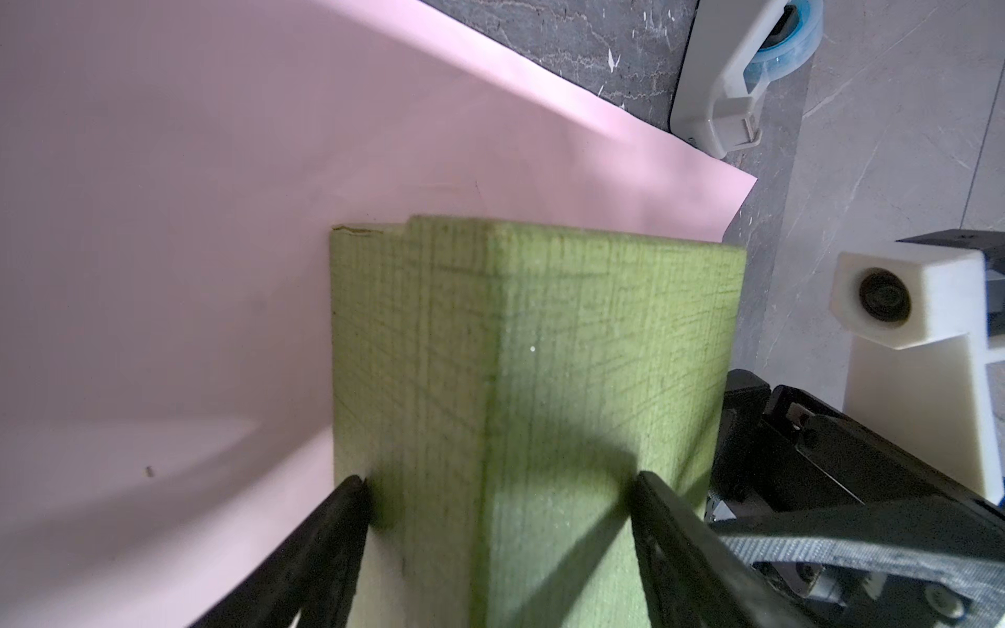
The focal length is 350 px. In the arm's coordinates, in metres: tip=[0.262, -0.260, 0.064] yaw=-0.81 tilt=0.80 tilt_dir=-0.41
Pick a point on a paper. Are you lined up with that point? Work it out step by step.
Paper: pixel (207, 129)
Spot straight below the gripper: (498, 500)
Offset right in the picture ~ -0.047 m
Offset up in the picture ~ 0.088 m
Picture right, in the arm's axes = (cos(yaw), sin(yaw)) = (cos(-0.81), sin(-0.81)) = (0.689, -0.724)
Picture up, in the arm's axes = (-sin(yaw), cos(yaw)) = (0.724, 0.689)
Move = offset right * picture right + offset up * picture up = -0.047 * (0.689, -0.724) + 0.088 * (0.724, 0.689) = (0.031, 0.095) m
New position = tip + move = (0.262, -0.260) + (0.031, 0.095) = (0.293, -0.165) m
Length of the move = sqrt(0.031**2 + 0.095**2) = 0.100 m
Lined up (within 0.02 m)? 0.100 >= 0.02, so no
